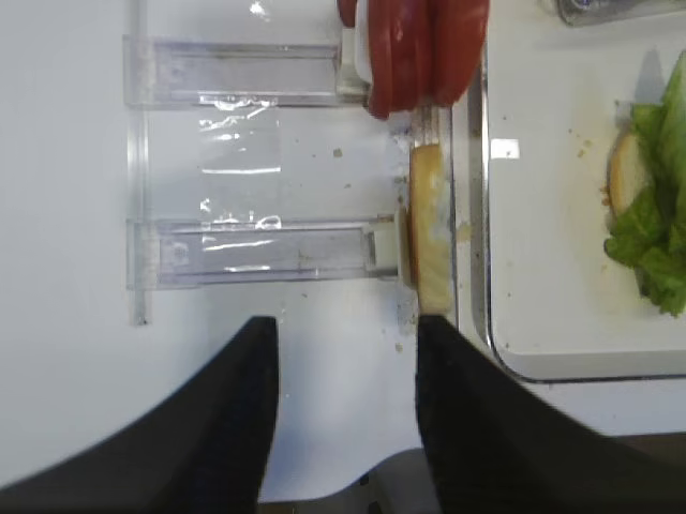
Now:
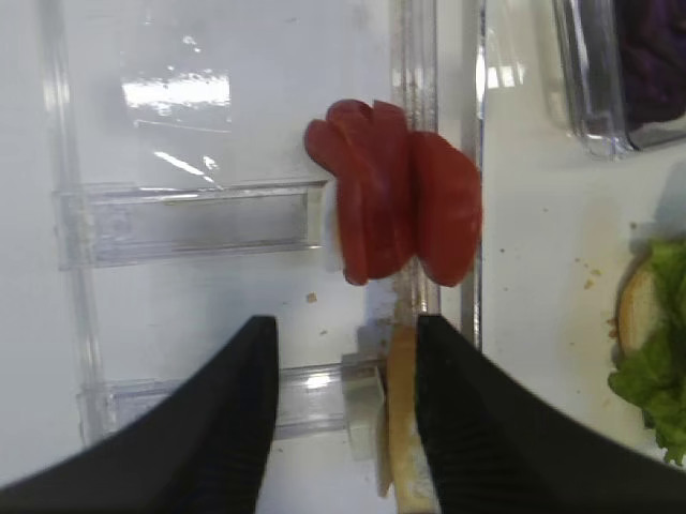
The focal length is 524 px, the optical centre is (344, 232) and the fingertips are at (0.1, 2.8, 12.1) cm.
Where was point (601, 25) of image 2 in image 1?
out of view
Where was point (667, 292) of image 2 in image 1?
[649, 148]
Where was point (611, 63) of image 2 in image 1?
out of view
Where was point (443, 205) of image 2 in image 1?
[455, 7]
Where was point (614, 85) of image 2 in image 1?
out of view
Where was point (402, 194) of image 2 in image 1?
[423, 10]
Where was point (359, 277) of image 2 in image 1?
[382, 106]
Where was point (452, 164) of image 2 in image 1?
out of view
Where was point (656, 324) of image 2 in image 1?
[643, 183]
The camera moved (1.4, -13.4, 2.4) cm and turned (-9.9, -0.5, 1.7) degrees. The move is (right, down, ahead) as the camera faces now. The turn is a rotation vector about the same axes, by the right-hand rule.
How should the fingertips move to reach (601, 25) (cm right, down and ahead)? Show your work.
Match in image 1: out of view, so can't triangulate
Estimated depth ≈ 21.6 cm
Right of the camera = (x − centre x) × depth / focal length = (601 − 344) × 21.6 / 524 = 10.6 cm
Down from the camera = (y − centre y) × depth / focal length = (25 − 232) × 21.6 / 524 = -8.5 cm
From the fingertips = (right, down, depth) − fingertips = (10.6, -8.5, 21.6) − (0.1, 2.8, 12.1) = (10.5, -11.3, 9.5) cm
Between the fingers? no
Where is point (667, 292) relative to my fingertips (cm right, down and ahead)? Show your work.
Match in image 1: (649, 148)
Lens distortion: small
Without the rotation = (649, 148) rotated by (9.9, 0.5, -1.7) degrees = (665, 41)
Shift in y = 41 − 292 = -251 px
Pixels from centre = 41 − 232 = -191 px
Depth = (focal length × move down − pixels from centre × move ahead) / shift = (524 × (-13.4) − (-191) × 2.4) / (-251) = (-7021.6 − (-458.4)) / (-251) = -6563.2 / (-251) = 26.1 cm
Right of the camera ≈ 15.9 cm
Down from the camera ≈ 3.0 cm
From the fingertips = (right, down, depth) − fingertips = (15.9, 3.0, 26.1) − (0.1, 2.8, 12.1) = (15.8, 0.2, 14.0) cm
Between the fingers? no
